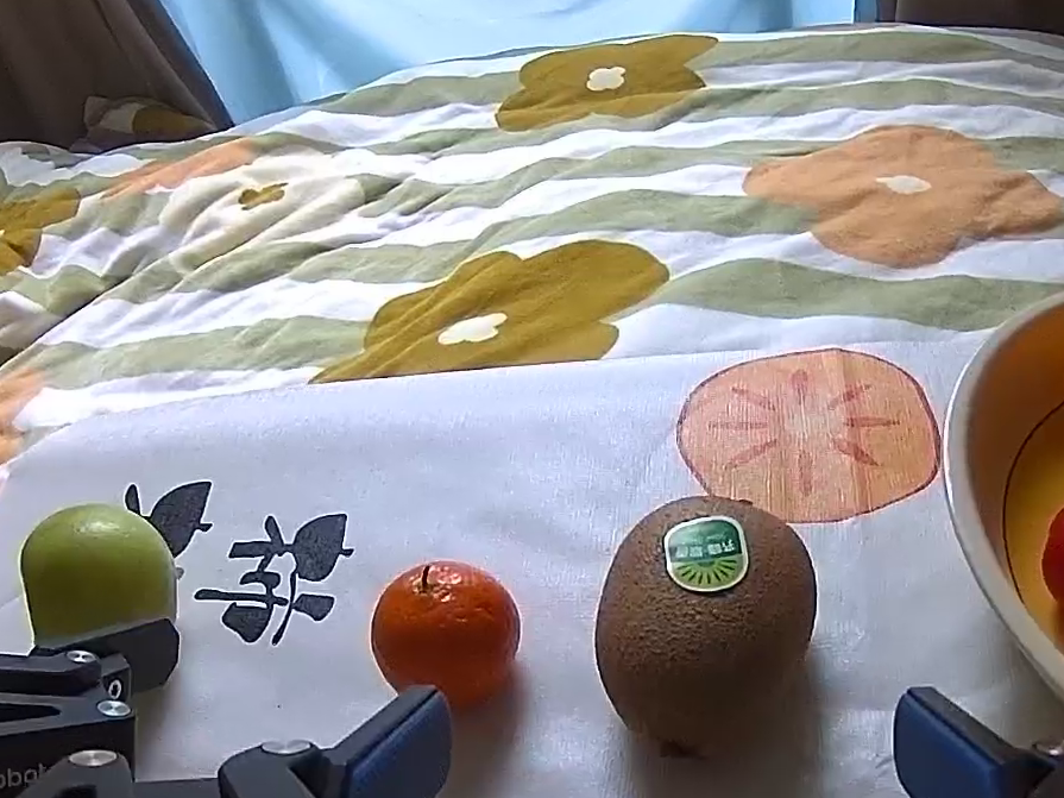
the small mandarin at (445,630) range from camera - 8 inches
farther item, the kiwi at (705,621) vs the bowl at (982,472) - The bowl
the kiwi at (705,621) real width - 2 inches
